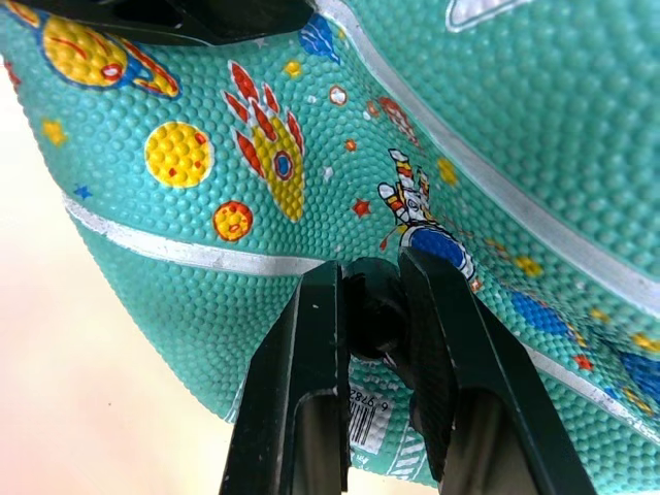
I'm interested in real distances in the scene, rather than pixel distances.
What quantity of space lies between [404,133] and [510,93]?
31 mm

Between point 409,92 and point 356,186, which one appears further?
point 356,186

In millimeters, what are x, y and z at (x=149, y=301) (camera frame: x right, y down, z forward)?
(-41, 13, 90)

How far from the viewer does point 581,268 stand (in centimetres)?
6.7

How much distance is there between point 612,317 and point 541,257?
15 mm

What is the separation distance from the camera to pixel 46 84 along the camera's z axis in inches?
2.83

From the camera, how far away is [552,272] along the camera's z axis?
7.2 centimetres

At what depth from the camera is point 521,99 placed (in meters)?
0.062

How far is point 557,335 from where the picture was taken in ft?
0.318

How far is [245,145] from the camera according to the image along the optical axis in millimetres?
88

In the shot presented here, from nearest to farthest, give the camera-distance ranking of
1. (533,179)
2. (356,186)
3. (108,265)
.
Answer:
(533,179)
(108,265)
(356,186)

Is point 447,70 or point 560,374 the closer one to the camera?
point 447,70

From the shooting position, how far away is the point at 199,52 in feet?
0.273

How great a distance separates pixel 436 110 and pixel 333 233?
1.94 inches

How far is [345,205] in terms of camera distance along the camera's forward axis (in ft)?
0.373

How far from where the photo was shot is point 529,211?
69 mm

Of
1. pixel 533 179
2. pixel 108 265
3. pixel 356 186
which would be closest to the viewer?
pixel 533 179

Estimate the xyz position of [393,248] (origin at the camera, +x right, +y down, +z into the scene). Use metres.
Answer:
(0.018, 0.001, 0.115)

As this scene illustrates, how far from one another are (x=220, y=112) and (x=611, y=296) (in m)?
0.081

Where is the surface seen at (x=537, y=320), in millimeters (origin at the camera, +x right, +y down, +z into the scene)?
(51, 18, 98)

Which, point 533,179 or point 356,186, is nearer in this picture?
point 533,179

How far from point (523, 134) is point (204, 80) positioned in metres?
0.063

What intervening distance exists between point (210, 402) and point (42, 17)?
9.1 cm
